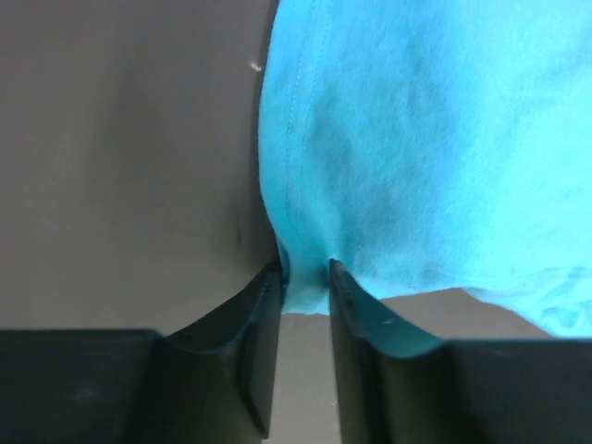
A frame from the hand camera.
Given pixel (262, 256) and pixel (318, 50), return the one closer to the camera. pixel (318, 50)
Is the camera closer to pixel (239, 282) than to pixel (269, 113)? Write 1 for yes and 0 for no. 0
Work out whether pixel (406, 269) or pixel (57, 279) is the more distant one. pixel (406, 269)
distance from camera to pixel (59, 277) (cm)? 12.4
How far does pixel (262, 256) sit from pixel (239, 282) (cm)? 1.4
